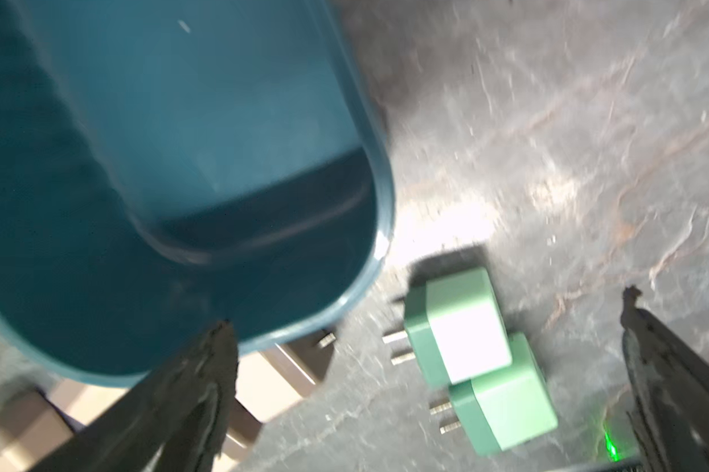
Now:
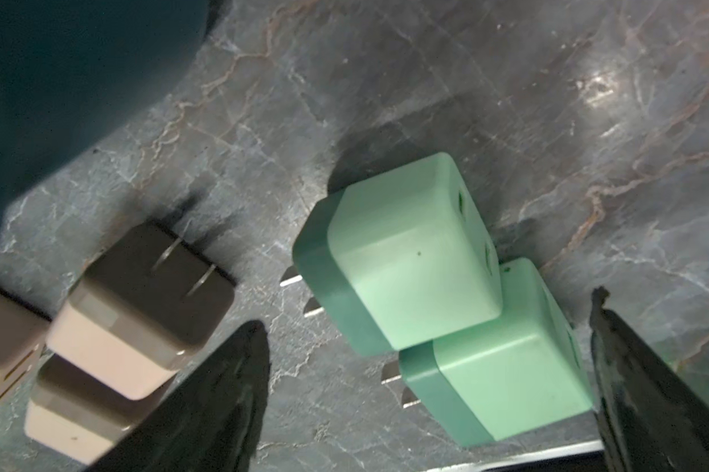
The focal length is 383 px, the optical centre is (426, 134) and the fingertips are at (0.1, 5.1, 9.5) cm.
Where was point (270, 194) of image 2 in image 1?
[375, 284]
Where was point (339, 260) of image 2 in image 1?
[431, 321]
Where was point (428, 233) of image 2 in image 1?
[481, 314]
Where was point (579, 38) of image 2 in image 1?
[554, 218]
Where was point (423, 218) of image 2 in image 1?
[478, 299]
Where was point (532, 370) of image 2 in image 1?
[527, 398]
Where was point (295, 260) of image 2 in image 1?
[403, 322]
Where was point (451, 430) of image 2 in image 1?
[475, 441]
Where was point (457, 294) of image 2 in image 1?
[492, 349]
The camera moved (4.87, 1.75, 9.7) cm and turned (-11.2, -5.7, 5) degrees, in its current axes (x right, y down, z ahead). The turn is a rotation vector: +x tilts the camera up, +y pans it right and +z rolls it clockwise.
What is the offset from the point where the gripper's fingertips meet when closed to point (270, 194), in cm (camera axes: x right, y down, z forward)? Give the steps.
In image 1: (375, 284)
Lens distortion: small
Without the rotation = (375, 284) rotated by (11.2, 5.7, -5) degrees = (424, 204)
Shift in x = 424 - 270 = 154 px
Pixels from centre = 424 - 426 = -2 px
Depth = (focal length * move right - pixels from centre * move ahead) / shift = (383 * 4.87 - (-2) * 9.7) / 154 = (1865.21 - (-19.4)) / 154 = 1884.61 / 154 = 12.2 cm
Right of the camera = (x - centre x) * depth / focal length = (270 - 426) * 12.2 / 383 = -5.0 cm
Down from the camera = (y - centre y) * depth / focal length = (194 - 134) * 12.2 / 383 = 1.9 cm
From the fingertips = (right, down, depth) - fingertips = (-5.0, 1.9, 12.2) - (0.1, 5.1, 9.5) = (-5.1, -3.2, 2.7) cm
Between the fingers? no
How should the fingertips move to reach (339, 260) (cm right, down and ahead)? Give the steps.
In image 1: (431, 321)
Lens distortion: small
Without the rotation = (431, 321) rotated by (11.2, 5.7, -5) degrees = (480, 234)
Shift in x = 480 - 339 = 141 px
Pixels from centre = 480 - 426 = 54 px
Depth = (focal length * move right - pixels from centre * move ahead) / shift = (383 * 4.87 - 54 * 9.7) / 141 = (1865.21 - 523.8) / 141 = 1341.41 / 141 = 9.5 cm
Right of the camera ~ -2.2 cm
Down from the camera ~ 2.9 cm
From the fingertips = (right, down, depth) - fingertips = (-2.2, 2.9, 9.5) - (0.1, 5.1, 9.5) = (-2.3, -2.2, 0.0) cm
Between the fingers? no
